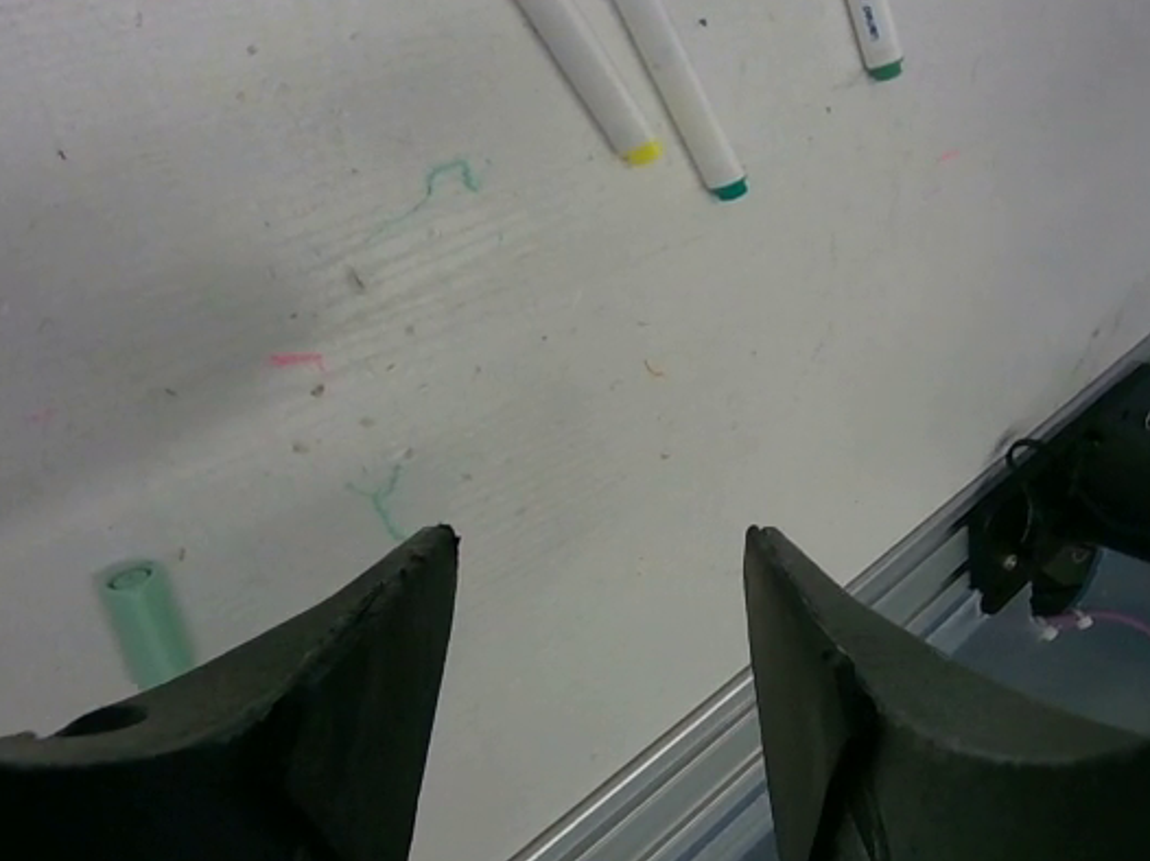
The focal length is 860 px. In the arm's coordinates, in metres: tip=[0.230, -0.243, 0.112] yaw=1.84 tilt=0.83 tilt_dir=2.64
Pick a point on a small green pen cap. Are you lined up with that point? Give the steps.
Small green pen cap: at (136, 595)
Where the gripper would land if it went straight down: (385, 396)
Offset right in the picture ≈ -0.064 m
Offset up in the picture ≈ -0.038 m
Picture right, in the arm's axes = (cos(yaw), sin(yaw)) = (cos(1.84), sin(1.84)) = (-0.266, 0.964)
Picture up, in the arm's axes = (-sin(yaw), cos(yaw)) = (-0.964, -0.266)
Move = offset right · picture right + offset up · picture up = -0.064 · (-0.266, 0.964) + (-0.038) · (-0.964, -0.266) = (0.054, -0.052) m
New position = tip + move = (0.230, -0.243) + (0.054, -0.052) = (0.284, -0.295) m
Distance to move = √(0.054² + (-0.052)²) = 0.075 m
Lined up (within 0.02 m)? 0.075 ≥ 0.02, so no
